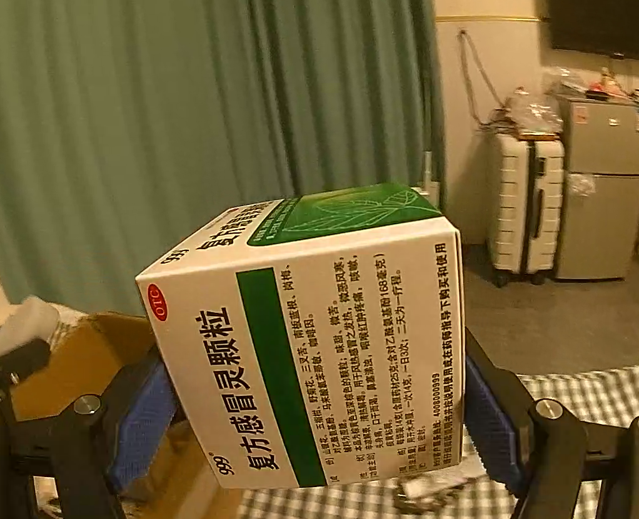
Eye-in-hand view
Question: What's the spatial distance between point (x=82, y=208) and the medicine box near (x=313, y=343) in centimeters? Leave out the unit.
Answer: 107.5

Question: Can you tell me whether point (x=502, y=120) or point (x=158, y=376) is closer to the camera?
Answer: point (x=158, y=376)

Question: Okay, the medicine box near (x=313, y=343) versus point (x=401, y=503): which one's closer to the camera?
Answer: medicine box near (x=313, y=343)

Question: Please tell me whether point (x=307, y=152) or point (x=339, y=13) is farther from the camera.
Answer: point (x=307, y=152)

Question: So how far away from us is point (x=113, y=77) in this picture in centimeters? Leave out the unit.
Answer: 95.9

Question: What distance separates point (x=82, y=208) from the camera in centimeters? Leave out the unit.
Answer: 92.2

